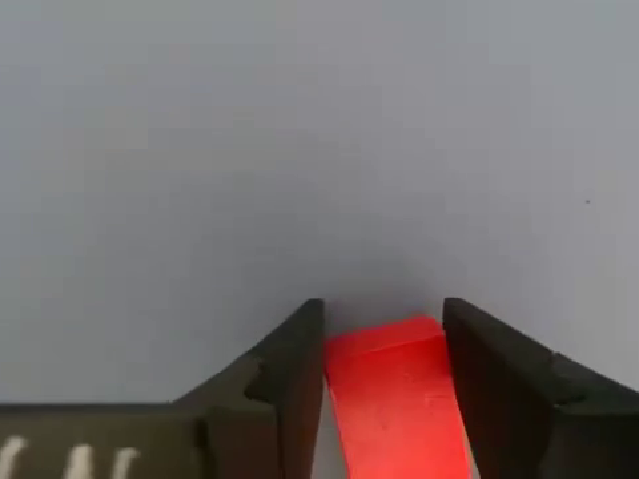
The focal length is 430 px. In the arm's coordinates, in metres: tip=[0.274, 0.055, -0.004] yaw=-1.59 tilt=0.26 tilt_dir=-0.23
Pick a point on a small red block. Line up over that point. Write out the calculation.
Small red block: at (393, 386)
Where the gripper would land: (383, 314)
Offset right in the image ≈ 0.000 m
Offset up in the image ≈ -0.013 m
Image right, in the arm's axes = (cos(yaw), sin(yaw)) = (cos(-1.59), sin(-1.59)) = (-0.019, -1.000)
Image up, in the arm's axes = (-sin(yaw), cos(yaw)) = (1.000, -0.019)
Move = offset right * image right + offset up * image up = 0.000 * (-0.019, -1.000) + (-0.013) * (1.000, -0.019) = (-0.013, 0.000) m
Target = tip + move = (0.274, 0.055) + (-0.013, 0.000) = (0.261, 0.055) m
Distance to move = sqrt((-0.013)^2 + 0.000^2) = 0.013 m
Lined up already (within 0.02 m)? 0.013 < 0.02, so yes
